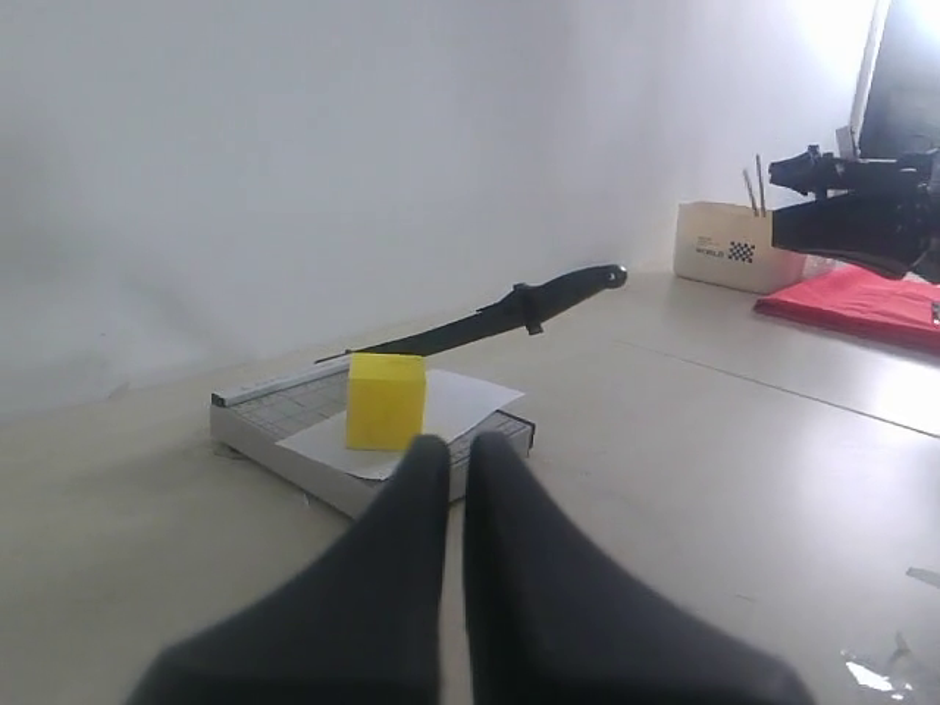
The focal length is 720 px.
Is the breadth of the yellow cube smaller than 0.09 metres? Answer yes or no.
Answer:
yes
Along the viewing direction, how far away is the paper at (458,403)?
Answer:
I'd say 0.670 metres.
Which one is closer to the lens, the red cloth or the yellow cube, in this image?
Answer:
The yellow cube is closest.
